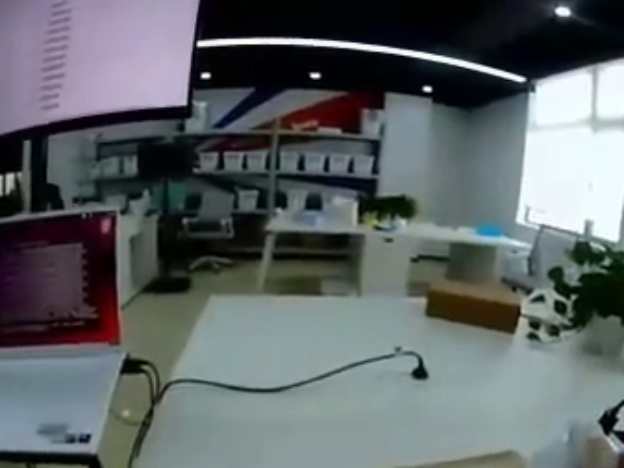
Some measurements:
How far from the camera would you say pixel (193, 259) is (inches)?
202.4in

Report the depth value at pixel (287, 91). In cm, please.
626.3cm

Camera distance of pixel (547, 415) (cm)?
60.1cm

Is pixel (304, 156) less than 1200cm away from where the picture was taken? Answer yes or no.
Yes

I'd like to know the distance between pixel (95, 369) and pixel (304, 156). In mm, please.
5577mm

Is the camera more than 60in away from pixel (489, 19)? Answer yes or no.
Yes

